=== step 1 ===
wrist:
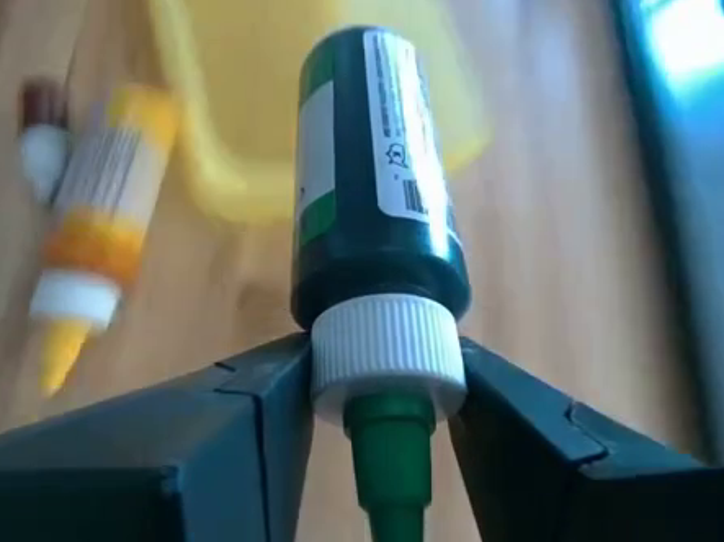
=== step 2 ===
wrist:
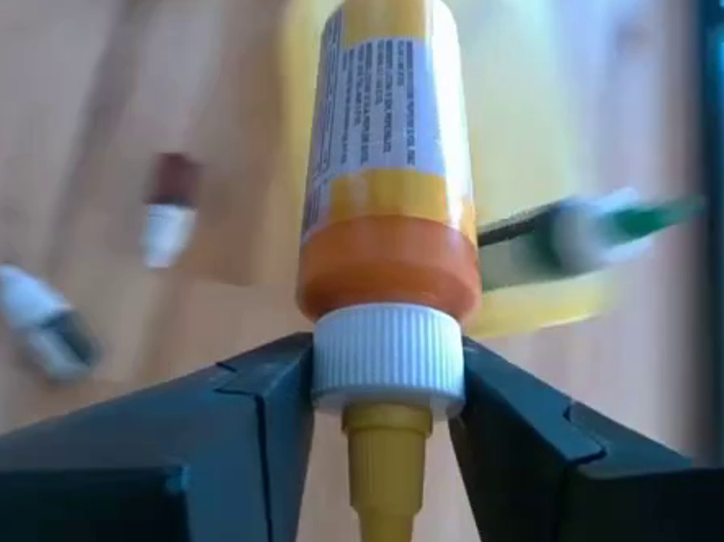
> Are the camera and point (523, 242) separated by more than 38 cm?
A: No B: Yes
A: No
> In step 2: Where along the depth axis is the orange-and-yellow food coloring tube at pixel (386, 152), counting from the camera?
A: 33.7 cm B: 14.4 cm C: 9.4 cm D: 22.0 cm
C: 9.4 cm
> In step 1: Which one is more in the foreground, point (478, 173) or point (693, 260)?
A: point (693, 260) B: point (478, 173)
B: point (478, 173)
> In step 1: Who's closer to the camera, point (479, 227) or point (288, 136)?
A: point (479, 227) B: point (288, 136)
B: point (288, 136)
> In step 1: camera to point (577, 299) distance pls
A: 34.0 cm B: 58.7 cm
A: 34.0 cm
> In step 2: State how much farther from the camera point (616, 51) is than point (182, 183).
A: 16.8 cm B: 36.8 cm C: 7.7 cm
A: 16.8 cm
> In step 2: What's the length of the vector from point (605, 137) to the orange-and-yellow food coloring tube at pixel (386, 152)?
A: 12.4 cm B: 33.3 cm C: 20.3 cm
B: 33.3 cm
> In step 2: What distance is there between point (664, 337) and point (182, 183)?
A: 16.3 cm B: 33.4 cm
B: 33.4 cm
